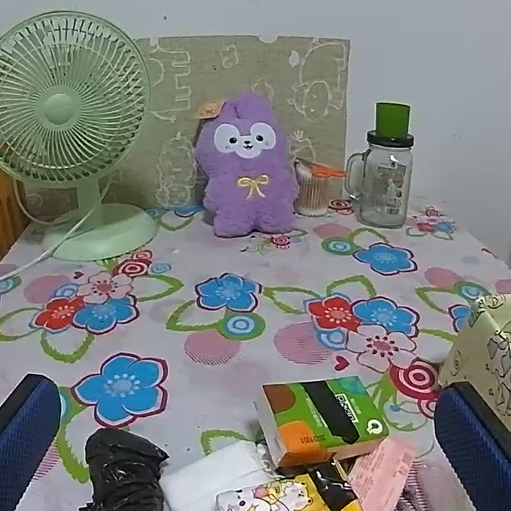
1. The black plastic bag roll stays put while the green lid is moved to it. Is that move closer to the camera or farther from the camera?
Closer
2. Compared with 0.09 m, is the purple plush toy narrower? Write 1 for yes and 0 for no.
0
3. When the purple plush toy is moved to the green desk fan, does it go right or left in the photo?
Left
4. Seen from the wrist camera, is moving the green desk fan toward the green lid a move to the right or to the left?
Right
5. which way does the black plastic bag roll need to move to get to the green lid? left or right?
Right
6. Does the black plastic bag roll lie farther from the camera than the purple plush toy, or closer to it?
Closer
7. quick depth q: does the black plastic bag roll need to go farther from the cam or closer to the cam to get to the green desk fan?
Farther
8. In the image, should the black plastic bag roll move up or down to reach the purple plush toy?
Up
